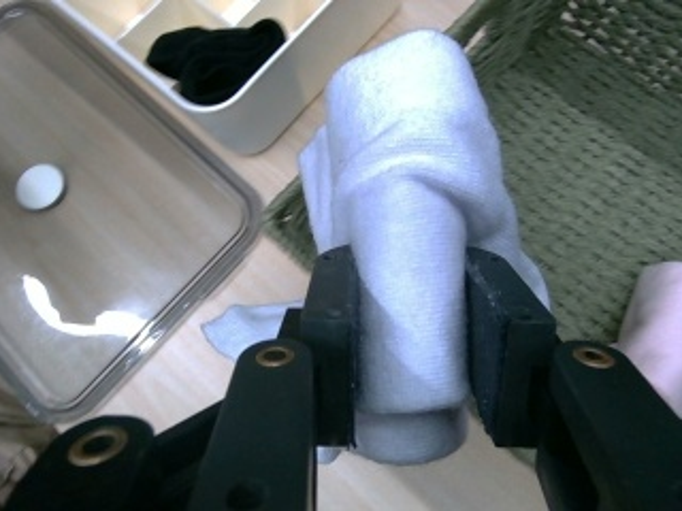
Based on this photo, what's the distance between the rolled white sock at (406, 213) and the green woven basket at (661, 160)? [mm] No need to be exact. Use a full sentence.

The Euclidean distance from the rolled white sock at (406, 213) to the green woven basket at (661, 160) measures 303 mm.

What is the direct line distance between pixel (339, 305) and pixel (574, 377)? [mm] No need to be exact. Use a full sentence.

A string stretched from pixel (339, 305) to pixel (574, 377) would measure 37 mm.

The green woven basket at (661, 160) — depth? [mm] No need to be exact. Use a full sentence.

Looking through the camera, the green woven basket at (661, 160) is about 302 mm away.

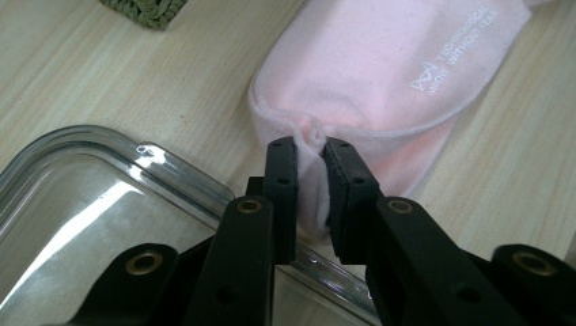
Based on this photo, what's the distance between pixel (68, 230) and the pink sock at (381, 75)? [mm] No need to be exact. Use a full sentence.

The Euclidean distance from pixel (68, 230) to the pink sock at (381, 75) measures 132 mm.

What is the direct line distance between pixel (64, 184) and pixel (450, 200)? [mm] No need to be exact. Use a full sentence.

A string stretched from pixel (64, 184) to pixel (450, 200) would measure 153 mm.

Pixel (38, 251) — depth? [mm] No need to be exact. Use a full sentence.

Looking through the camera, pixel (38, 251) is about 109 mm away.

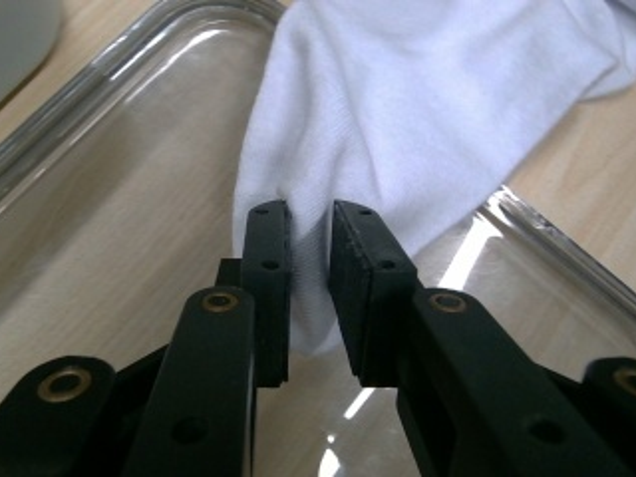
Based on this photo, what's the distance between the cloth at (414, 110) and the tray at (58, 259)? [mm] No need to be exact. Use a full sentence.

The Euclidean distance from the cloth at (414, 110) to the tray at (58, 259) measures 107 mm.

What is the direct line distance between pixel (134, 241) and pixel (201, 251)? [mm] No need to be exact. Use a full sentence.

A string stretched from pixel (134, 241) to pixel (201, 251) would measure 19 mm.

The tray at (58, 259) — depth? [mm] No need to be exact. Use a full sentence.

Looking through the camera, the tray at (58, 259) is about 114 mm away.

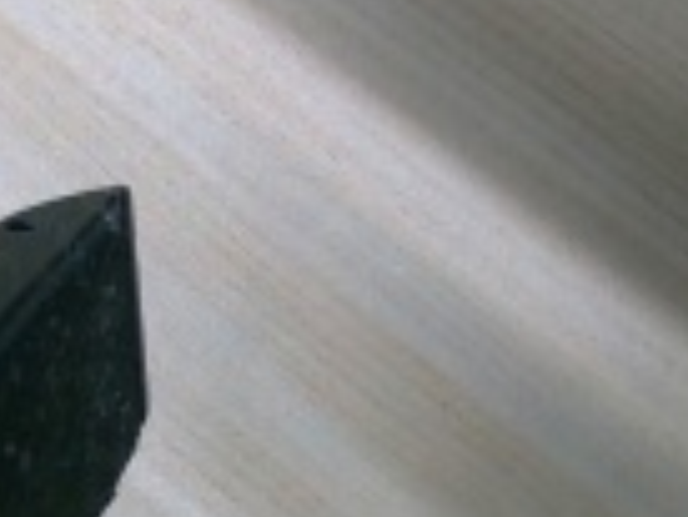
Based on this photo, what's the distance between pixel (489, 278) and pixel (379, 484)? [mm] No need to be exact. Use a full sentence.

The Euclidean distance from pixel (489, 278) to pixel (379, 484) measures 29 mm.

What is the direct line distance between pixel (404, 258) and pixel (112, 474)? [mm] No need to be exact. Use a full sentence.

A string stretched from pixel (404, 258) to pixel (112, 474) would measure 55 mm.

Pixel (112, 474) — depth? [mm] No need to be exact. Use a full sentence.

Looking through the camera, pixel (112, 474) is about 97 mm away.

